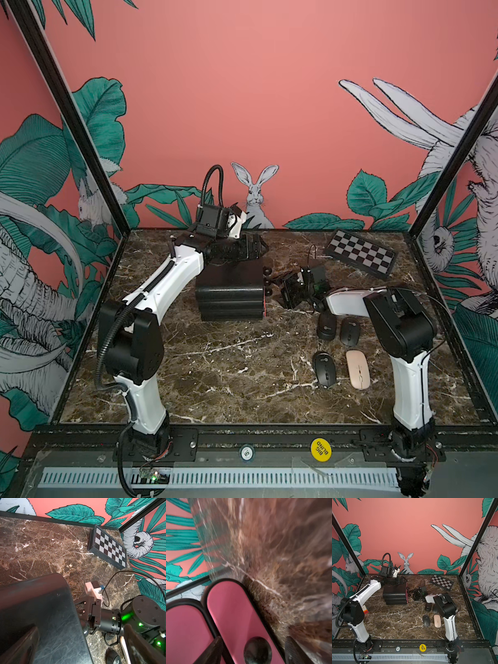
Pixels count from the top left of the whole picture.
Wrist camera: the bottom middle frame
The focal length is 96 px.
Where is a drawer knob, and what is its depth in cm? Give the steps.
Location: (257, 652)
Opposite edges: (243, 653), (271, 653)
Size in the image = 271 − 243 = 28 px
Actual size ≈ 3.0 cm
Distance = focal length × actual size ÷ size in the image = 96 × 3.0 ÷ 28 = 10.3 cm
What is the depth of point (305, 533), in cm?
4.7
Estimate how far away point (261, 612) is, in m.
0.138
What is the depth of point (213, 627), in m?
0.117
